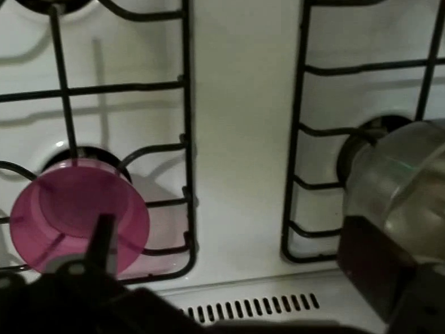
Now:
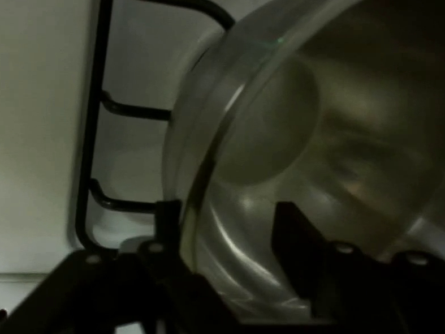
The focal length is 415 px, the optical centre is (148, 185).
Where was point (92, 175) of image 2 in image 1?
[290, 218]
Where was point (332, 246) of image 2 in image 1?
on the gripper
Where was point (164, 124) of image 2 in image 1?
[331, 184]
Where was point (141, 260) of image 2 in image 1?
on the gripper
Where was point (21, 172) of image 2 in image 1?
[254, 224]
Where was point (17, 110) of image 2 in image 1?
[252, 194]
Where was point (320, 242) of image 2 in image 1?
on the gripper
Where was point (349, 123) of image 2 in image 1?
out of view
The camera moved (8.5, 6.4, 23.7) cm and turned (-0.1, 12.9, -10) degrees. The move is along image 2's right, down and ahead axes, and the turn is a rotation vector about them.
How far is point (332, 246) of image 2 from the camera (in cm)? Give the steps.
Same point in image 1: it moves with the camera, so can't triangulate
Depth by eye ≈ 12.8 cm
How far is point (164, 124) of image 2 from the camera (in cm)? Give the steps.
Same point in image 1: (331, 184)
Lens distortion: small
Corrected for the turn = (331, 184) rotated by (0.1, -12.9, 10) degrees = (226, 205)
Disparity in y = 205 - 124 = 81 px
Pixels from centre = 205 - 185 = 20 px
Depth = (focal length × move down - pixels from centre × move ahead) / disparity = (415 × 6.4 - 20 × 23.7) / 81 = (2656 - 474) / 81 = 2182 / 81 = 26.9 cm
